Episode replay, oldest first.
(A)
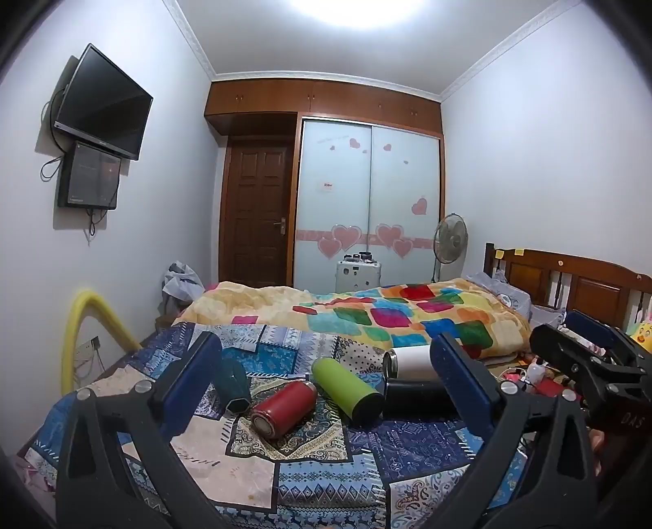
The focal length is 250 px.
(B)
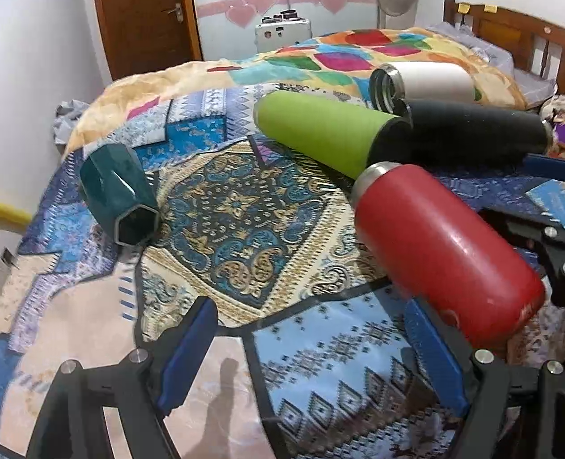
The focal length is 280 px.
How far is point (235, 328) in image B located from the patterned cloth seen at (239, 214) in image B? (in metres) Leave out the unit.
0.10
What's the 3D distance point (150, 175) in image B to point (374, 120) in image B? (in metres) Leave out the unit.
0.26
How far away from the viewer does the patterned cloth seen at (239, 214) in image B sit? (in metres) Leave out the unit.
0.23
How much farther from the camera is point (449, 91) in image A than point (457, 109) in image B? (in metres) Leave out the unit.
1.75
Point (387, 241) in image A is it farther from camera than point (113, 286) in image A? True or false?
True
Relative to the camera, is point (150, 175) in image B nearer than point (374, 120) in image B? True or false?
False
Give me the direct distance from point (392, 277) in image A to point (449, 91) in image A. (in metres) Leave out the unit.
2.11
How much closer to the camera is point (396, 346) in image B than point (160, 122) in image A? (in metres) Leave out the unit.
1.20
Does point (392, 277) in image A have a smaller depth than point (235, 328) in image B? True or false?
False
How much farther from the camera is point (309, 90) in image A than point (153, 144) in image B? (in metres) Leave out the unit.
1.64
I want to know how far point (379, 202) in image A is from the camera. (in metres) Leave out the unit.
2.33
